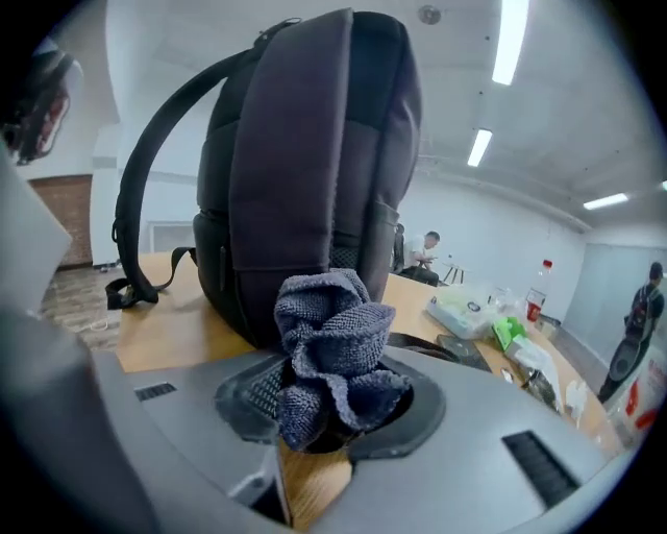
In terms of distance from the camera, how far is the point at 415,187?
3.762m

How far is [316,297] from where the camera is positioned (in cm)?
9.2

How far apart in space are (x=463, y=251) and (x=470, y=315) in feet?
13.860

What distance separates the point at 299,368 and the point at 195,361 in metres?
0.156

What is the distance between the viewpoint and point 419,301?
0.422 metres

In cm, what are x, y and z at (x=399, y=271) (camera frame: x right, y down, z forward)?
(97.4, 9.7, 211.4)

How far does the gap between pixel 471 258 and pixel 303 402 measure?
461.3 cm

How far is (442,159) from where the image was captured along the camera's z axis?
2.837 metres

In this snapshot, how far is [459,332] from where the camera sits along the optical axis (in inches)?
9.88

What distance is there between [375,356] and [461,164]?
4819 millimetres

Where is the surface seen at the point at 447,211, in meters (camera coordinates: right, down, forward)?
(2.969, -1.358, 3.355)

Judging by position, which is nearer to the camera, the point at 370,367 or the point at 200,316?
the point at 370,367

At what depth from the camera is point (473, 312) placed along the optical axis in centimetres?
24.9

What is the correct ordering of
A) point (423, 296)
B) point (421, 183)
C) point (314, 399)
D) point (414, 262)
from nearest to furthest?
point (314, 399) < point (423, 296) < point (414, 262) < point (421, 183)

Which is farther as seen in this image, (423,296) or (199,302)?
(423,296)

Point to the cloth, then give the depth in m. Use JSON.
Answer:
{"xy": [330, 349], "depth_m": 0.075}

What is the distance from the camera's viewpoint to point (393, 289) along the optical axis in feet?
1.628

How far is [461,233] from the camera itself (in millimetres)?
3206
